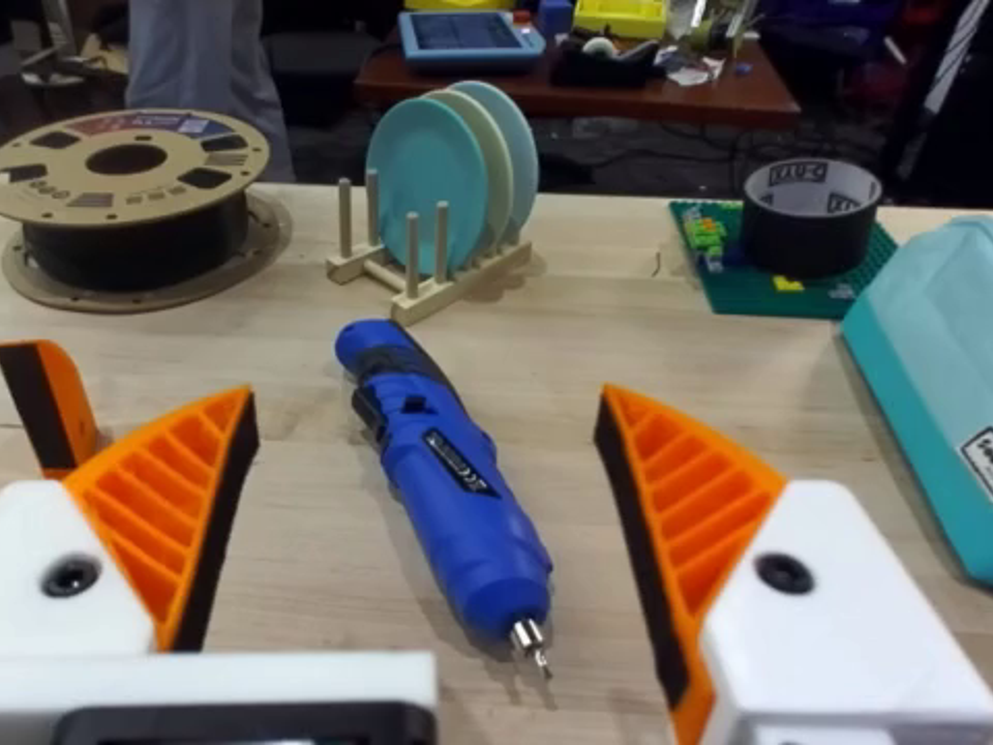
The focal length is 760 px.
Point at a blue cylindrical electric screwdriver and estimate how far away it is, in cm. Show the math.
Pixel: (487, 555)
Opposite edges: (411, 519), (499, 476)
Apparent size = sqrt((499 - 411)^2 + (519 - 476)^2) = 98 px
True size ≈ 4.2 cm
Depth = focal length * true size / apparent size = 760 * 4.2 / 98 = 32.6 cm
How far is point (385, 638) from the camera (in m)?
0.315
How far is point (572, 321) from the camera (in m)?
0.497
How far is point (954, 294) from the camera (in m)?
0.398
